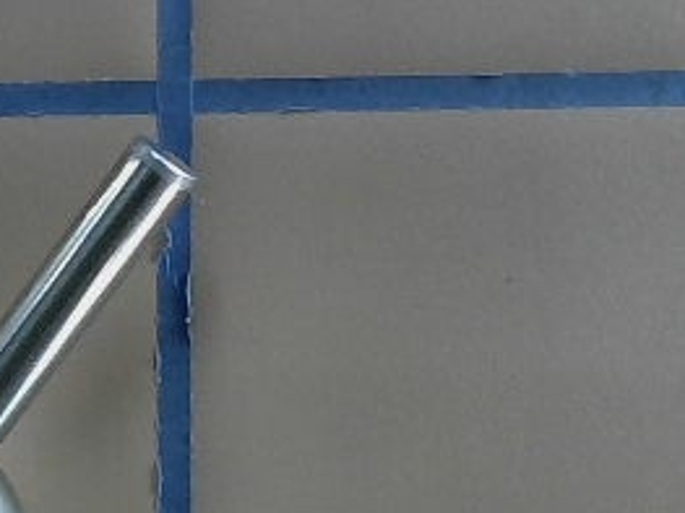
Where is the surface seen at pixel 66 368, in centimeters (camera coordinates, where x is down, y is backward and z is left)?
(3.3, -34.7, 8.1)

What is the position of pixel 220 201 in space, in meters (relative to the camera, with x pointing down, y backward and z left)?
(-0.016, -0.348, 0.036)

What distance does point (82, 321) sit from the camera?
0.982 ft

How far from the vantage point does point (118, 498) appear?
1.138ft

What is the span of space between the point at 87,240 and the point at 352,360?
9.2cm

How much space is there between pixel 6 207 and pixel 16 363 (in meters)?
0.067

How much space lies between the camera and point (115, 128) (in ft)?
1.141

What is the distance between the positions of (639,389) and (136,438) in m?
0.145

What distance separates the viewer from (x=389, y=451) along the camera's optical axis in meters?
0.348

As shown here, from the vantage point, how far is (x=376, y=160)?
349 millimetres

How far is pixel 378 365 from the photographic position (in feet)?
1.143

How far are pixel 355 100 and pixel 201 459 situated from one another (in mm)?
113

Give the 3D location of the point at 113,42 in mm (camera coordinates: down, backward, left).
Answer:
(-63, -348, 67)

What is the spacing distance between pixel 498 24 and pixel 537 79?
1.9 centimetres

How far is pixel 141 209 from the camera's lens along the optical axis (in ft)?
0.957

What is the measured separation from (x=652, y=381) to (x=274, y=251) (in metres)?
0.114

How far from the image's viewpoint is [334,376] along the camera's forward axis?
0.348m

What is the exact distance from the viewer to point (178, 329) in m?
0.347
